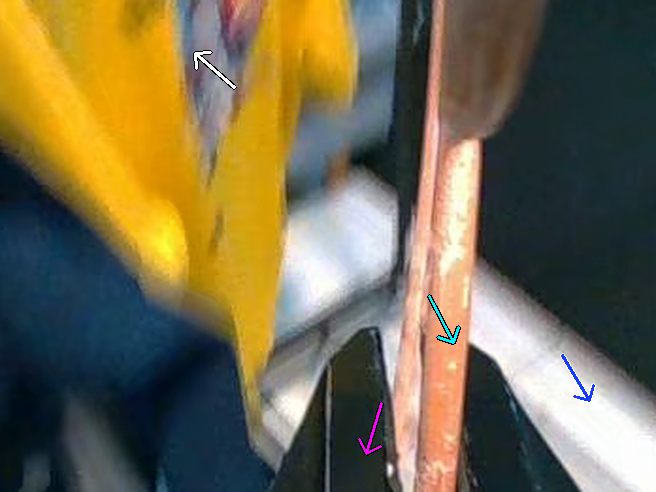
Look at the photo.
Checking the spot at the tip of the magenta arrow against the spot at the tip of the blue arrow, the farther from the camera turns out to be the spot at the tip of the blue arrow.
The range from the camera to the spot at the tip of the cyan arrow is 73 mm.
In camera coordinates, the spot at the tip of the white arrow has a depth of 510 mm.
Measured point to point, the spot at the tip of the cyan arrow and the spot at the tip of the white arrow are 468 mm apart.
